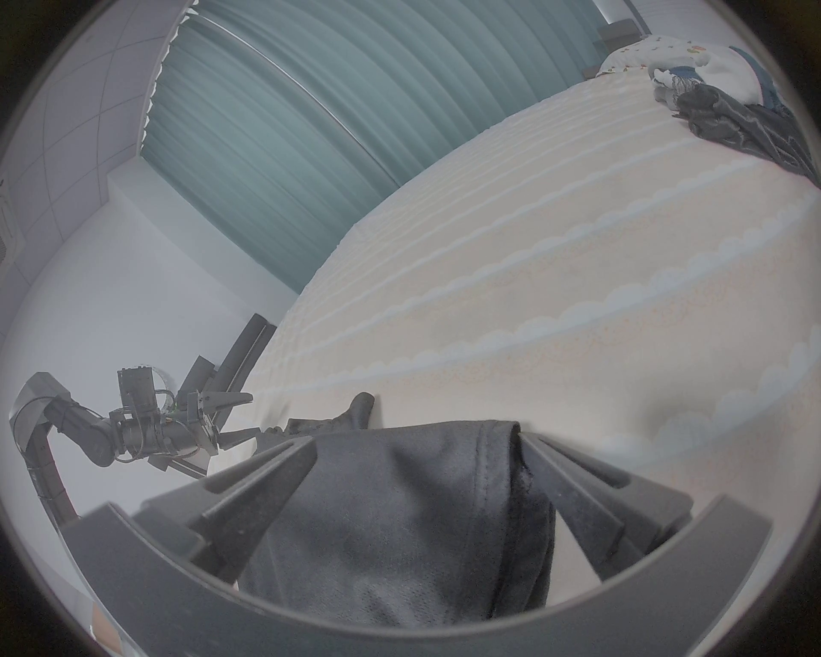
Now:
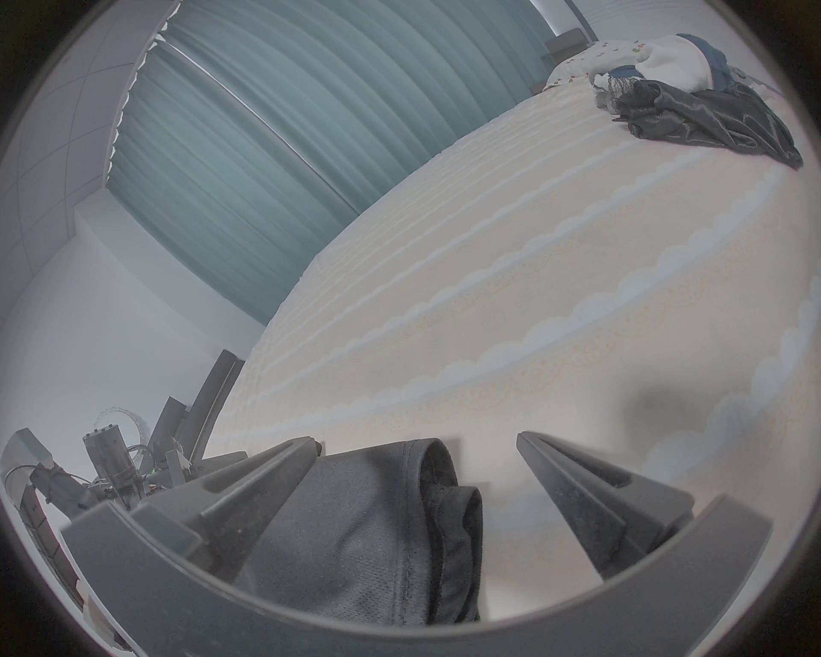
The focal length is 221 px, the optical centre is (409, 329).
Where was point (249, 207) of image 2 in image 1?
[289, 175]
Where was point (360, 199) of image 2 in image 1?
[402, 172]
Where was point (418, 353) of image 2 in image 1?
[493, 310]
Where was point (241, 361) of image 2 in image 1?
[273, 325]
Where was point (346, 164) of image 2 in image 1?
[390, 136]
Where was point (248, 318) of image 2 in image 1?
[282, 285]
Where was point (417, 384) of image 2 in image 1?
[493, 337]
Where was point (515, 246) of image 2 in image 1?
[588, 218]
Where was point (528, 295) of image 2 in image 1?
[606, 262]
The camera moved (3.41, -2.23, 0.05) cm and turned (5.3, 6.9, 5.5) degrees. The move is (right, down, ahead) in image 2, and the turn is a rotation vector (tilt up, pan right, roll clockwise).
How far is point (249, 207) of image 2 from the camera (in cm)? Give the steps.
Match in image 1: (289, 175)
Lens distortion: too large to triangulate
Depth by eye: about 126.6 cm
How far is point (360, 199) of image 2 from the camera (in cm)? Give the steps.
Match in image 1: (402, 172)
Lens distortion: too large to triangulate
Depth by eye: about 130.2 cm
